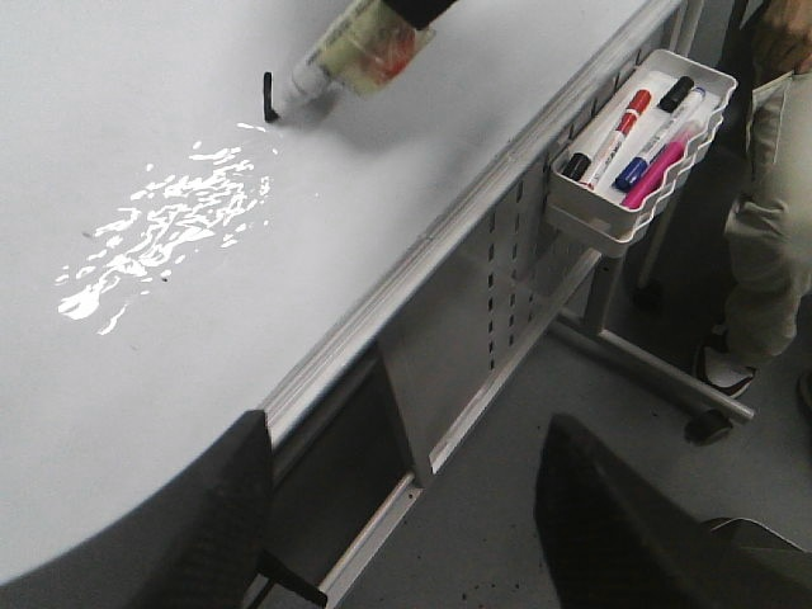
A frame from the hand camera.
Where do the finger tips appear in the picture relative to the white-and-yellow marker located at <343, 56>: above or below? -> below
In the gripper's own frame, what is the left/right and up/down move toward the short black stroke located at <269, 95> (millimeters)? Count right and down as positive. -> [-59, -50]
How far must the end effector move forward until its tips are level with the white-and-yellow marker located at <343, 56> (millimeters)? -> 183
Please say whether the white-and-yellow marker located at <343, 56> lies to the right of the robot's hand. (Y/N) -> N
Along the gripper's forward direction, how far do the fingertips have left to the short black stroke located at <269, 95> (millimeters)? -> 199
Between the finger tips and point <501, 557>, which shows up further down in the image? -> point <501, 557>
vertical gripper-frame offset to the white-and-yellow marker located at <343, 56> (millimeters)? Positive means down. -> -67
